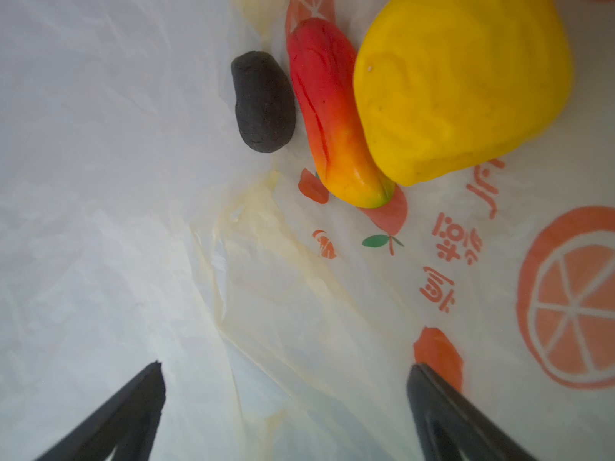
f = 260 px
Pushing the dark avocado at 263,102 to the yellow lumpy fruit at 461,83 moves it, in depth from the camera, closer
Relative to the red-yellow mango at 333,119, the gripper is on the left.
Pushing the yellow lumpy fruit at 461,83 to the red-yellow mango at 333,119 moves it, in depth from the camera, farther
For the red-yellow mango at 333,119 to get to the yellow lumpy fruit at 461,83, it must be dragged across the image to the right.
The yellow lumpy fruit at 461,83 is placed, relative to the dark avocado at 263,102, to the right in this shot.
